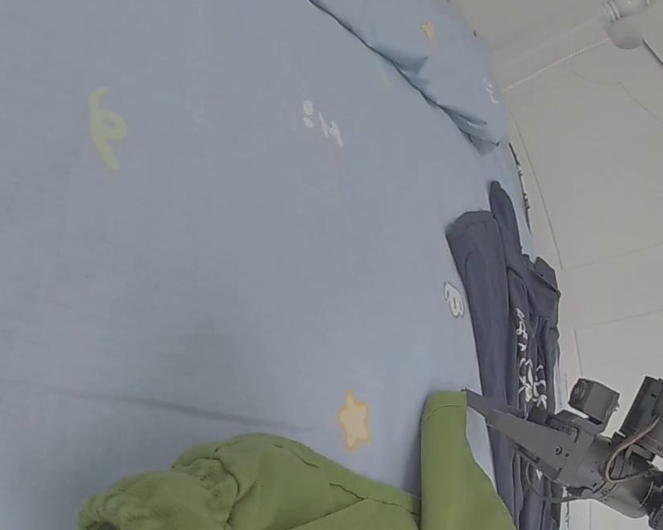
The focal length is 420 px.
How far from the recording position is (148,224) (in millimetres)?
193

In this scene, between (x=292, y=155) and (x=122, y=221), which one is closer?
(x=122, y=221)

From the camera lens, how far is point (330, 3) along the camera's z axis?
49.4 cm

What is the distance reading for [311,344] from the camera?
0.26m

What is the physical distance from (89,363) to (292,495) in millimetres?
105

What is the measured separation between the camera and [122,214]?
183 millimetres

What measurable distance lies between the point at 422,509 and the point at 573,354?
2.449 feet

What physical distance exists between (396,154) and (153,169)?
31.6cm

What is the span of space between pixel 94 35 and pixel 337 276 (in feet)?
0.71

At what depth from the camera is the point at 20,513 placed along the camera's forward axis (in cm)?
10.0

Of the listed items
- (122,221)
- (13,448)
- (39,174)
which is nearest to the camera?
(13,448)

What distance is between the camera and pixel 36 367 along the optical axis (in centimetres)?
12.6

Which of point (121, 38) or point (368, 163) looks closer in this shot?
point (121, 38)

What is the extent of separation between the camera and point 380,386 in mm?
301

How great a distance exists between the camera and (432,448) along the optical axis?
1.003 feet

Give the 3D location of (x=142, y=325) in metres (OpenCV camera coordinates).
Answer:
(-0.082, 0.024, 0.170)

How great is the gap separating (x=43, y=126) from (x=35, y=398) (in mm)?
128

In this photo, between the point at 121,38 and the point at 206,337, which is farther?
the point at 121,38

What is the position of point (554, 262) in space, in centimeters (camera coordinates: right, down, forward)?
(51.1, -2.4, 96.7)

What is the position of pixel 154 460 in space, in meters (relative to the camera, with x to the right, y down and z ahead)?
(-0.072, 0.081, 0.150)

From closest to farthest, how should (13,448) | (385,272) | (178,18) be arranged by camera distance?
(13,448) → (178,18) → (385,272)

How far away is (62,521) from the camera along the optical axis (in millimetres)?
111

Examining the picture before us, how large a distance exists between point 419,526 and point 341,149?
0.30m
